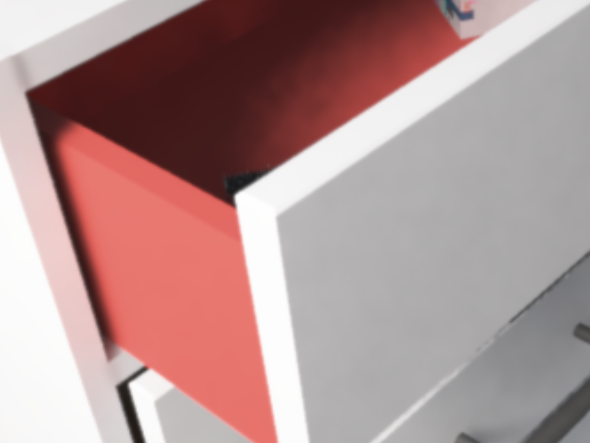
Pixel column 346, row 167 lies at roughly 234mm from the camera.
In this image, the depth of pixel column 312, row 46 is roughly 466mm.
Measured from the camera, pixel column 167, row 153 is 411mm away.
The z-distance from the camera to pixel column 112, row 202 is 282mm.
Pixel column 392, row 323 is at a depth of 272mm.
Out of pixel column 571, row 209 and pixel column 489, row 15, the one further from the camera is pixel column 489, row 15.
